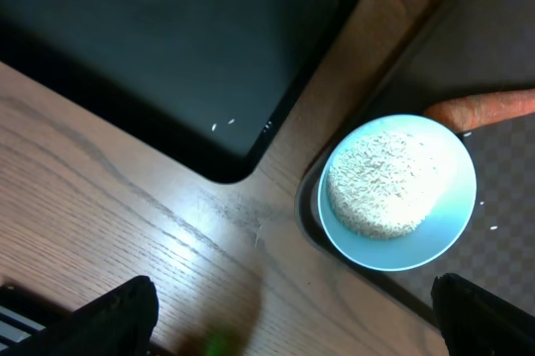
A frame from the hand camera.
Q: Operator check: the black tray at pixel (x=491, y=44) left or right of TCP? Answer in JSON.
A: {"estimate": "right"}
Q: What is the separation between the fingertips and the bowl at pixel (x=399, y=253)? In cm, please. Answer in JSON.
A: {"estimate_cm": 19}
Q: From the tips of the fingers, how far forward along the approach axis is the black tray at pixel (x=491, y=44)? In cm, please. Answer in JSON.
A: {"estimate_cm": 22}
